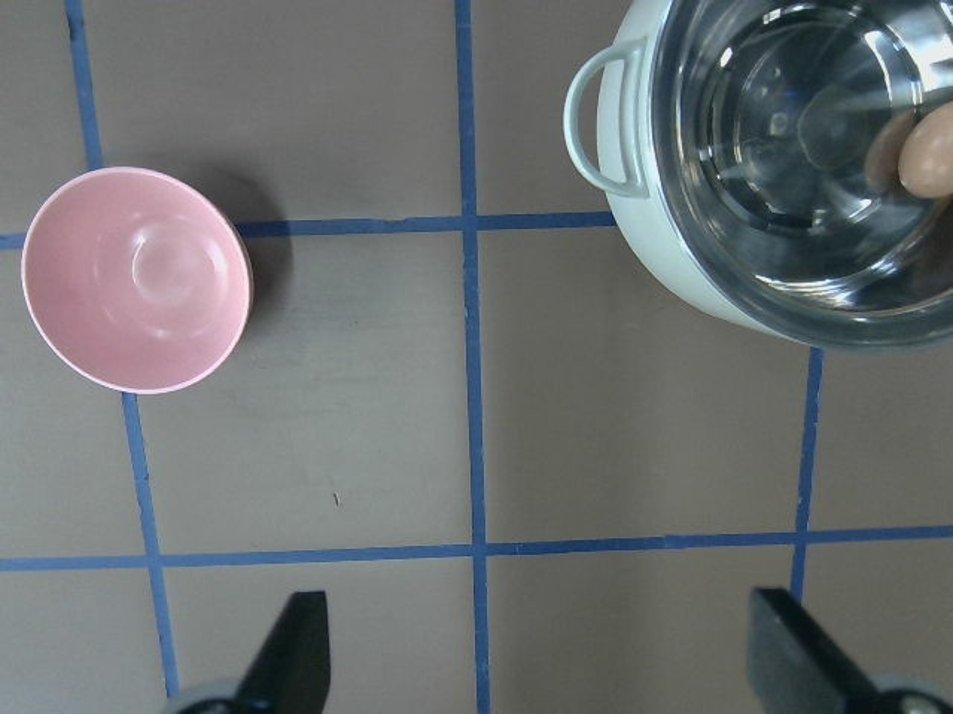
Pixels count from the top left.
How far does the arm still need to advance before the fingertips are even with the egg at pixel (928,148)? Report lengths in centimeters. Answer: 23.6 centimeters in the pointing direction.
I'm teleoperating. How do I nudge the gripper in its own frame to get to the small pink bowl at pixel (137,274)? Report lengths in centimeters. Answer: Shift 23.8 centimeters left, 8.2 centimeters up and 30.2 centimeters forward.
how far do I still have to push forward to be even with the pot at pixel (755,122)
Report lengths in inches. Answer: Roughly 10.3 inches.
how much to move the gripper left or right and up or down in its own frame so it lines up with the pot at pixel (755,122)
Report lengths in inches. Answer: The alignment correction needed for the pot at pixel (755,122) in the gripper's own frame is 5.9 inches right and 6.7 inches up.
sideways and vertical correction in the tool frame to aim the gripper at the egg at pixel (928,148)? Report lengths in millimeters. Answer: The alignment correction needed for the egg at pixel (928,148) in the gripper frame is 236 millimeters right and 151 millimeters up.
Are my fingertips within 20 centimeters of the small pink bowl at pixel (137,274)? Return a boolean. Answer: false
